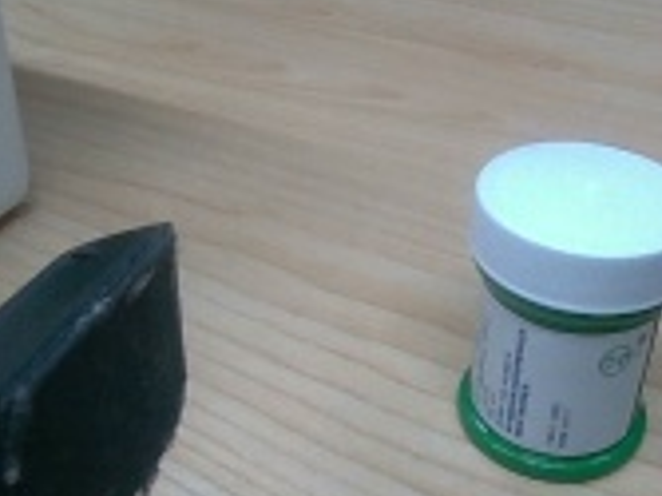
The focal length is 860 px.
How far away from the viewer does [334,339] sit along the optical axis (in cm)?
20.3

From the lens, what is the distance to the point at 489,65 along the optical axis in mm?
339

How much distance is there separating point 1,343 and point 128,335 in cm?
1.3

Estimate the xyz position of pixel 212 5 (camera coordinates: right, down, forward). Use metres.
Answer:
(-0.052, -0.109, 0.395)

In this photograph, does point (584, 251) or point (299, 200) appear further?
point (299, 200)

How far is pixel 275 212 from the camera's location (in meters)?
0.250

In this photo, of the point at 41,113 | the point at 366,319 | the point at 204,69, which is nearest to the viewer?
the point at 366,319

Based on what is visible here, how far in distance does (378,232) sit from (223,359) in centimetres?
6.3

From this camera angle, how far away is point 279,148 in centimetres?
28.2

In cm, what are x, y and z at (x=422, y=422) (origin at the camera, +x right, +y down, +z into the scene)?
(2.0, 3.7, 18.0)

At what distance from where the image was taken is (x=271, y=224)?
245mm

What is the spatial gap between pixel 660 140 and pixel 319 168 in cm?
11.8

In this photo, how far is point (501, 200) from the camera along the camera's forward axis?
150 millimetres

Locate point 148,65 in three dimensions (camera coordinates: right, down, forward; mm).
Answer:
(-68, -70, 338)

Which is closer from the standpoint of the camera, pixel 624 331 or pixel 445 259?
pixel 624 331

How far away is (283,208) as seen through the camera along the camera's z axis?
251mm

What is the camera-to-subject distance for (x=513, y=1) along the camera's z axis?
15.89 inches

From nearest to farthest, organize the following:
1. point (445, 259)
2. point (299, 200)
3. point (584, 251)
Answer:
1. point (584, 251)
2. point (445, 259)
3. point (299, 200)

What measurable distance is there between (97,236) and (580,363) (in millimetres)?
142

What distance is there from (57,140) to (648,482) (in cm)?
20.9

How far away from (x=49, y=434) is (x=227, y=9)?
1.125 feet

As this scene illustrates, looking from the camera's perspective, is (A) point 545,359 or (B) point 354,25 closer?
(A) point 545,359

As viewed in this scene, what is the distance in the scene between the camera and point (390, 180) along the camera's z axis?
0.264m
